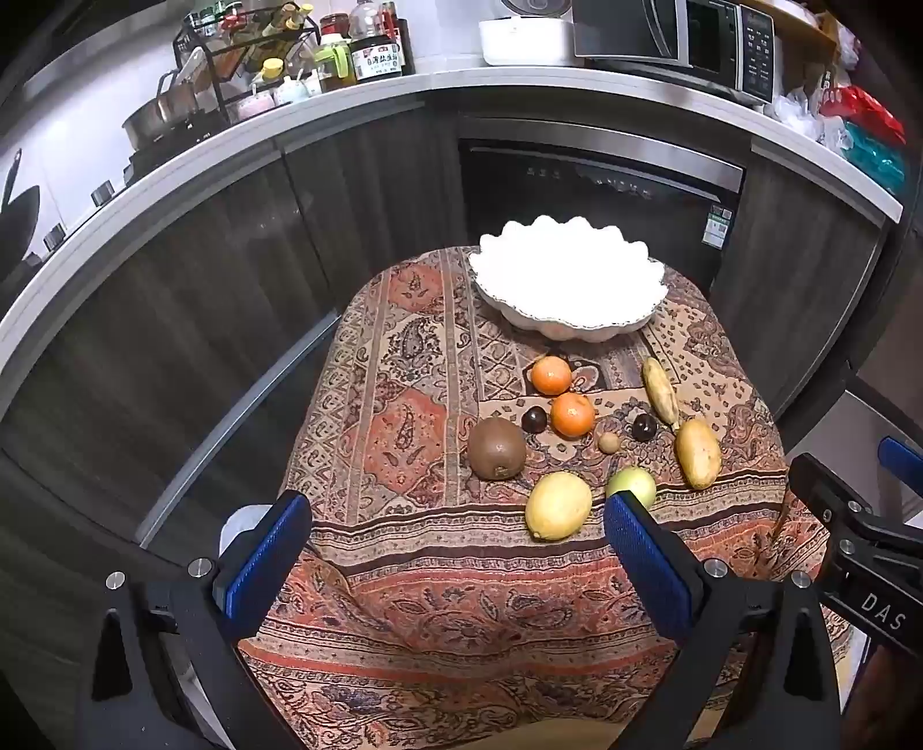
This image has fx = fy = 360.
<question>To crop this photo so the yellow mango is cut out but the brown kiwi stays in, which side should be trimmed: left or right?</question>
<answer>right</answer>
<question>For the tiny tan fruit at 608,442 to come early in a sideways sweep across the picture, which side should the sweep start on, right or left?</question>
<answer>right</answer>
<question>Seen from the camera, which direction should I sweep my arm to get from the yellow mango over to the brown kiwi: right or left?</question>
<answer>left</answer>
